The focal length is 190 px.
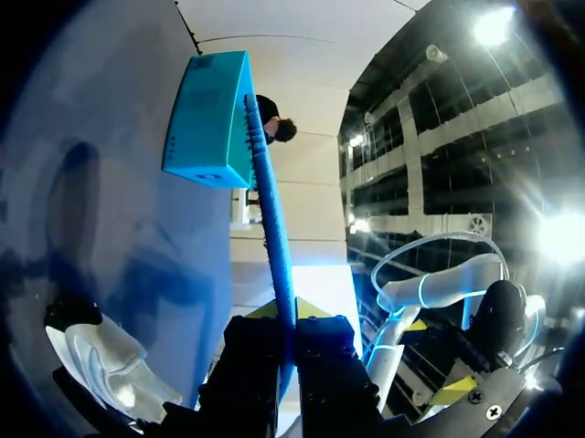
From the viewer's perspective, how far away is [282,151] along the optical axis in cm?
258.1

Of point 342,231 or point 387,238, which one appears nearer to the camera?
point 342,231

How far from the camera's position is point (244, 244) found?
2242 millimetres

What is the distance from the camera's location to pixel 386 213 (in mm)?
4785

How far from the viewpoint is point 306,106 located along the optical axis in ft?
7.471

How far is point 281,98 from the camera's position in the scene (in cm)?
215.0

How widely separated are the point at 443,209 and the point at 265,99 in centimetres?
381.7

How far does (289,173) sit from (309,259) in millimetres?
1157

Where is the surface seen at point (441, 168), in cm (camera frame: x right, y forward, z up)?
(314.8, 302.9, 116.2)

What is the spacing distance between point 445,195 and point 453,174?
1.587ft

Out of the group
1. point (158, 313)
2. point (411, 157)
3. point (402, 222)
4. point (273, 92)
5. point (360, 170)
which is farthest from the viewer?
point (360, 170)

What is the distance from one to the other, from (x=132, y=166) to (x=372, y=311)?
6.257 m

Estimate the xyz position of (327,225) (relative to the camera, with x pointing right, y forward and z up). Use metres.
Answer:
(0.466, 2.422, -0.028)

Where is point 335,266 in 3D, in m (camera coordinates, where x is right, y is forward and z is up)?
(0.481, 1.993, -0.463)

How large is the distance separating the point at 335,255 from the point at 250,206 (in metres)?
1.168

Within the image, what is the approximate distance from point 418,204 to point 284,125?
371.4 centimetres

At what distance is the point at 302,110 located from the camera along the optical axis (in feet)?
7.690

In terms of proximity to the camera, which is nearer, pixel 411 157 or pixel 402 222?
pixel 411 157

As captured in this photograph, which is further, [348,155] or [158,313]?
[348,155]

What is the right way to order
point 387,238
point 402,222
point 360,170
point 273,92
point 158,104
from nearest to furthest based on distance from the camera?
point 158,104, point 273,92, point 402,222, point 387,238, point 360,170

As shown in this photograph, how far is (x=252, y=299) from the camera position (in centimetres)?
211.0

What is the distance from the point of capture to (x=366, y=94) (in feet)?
15.595

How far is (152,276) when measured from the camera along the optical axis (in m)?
0.285
